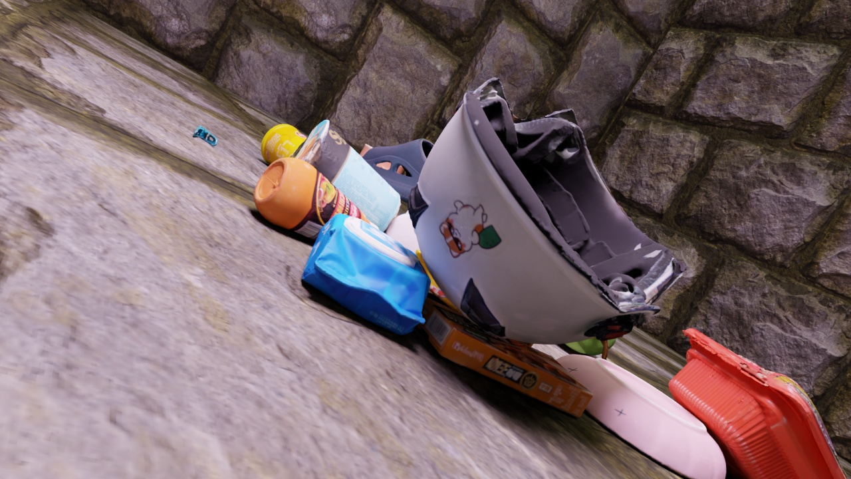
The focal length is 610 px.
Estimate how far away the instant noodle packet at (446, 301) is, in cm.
65.1
